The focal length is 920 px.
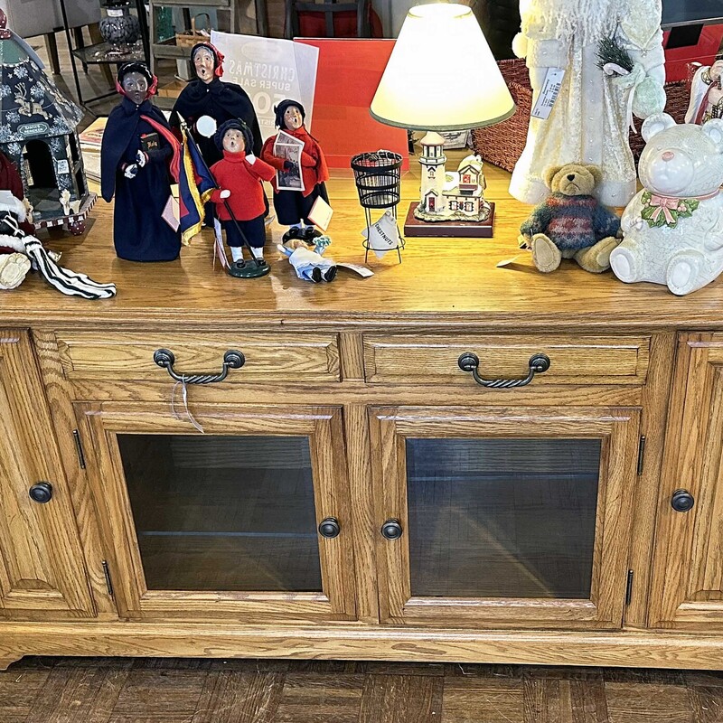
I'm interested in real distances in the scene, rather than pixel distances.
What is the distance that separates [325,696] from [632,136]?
1.17 m

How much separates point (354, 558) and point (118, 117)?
0.85 m

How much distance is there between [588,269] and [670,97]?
1.58 ft

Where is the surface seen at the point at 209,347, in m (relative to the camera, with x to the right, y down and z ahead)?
(-0.24, -0.02, 1.46)

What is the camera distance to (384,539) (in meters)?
1.64

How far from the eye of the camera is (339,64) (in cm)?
178

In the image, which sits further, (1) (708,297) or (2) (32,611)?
(2) (32,611)

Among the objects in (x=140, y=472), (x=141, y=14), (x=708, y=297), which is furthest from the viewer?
(x=141, y=14)

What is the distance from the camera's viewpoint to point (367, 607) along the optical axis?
5.64 feet

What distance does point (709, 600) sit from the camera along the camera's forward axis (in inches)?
64.7

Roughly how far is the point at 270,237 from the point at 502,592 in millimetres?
766

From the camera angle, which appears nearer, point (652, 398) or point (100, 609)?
point (652, 398)

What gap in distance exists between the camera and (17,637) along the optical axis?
1.78 metres

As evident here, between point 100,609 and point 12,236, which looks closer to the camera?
point 12,236

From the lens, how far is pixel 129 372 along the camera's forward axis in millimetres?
1497

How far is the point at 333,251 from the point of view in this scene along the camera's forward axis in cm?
157

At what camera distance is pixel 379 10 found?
3.11 metres

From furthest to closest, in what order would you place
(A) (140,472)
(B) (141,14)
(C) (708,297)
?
(B) (141,14)
(A) (140,472)
(C) (708,297)

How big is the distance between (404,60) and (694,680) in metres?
1.24

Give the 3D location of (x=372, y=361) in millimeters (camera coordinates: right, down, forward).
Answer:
(18, -1, 1453)

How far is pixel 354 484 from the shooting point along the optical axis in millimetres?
1586

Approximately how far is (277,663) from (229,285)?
2.62 feet

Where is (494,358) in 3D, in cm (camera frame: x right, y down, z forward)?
(21, 0, 143)
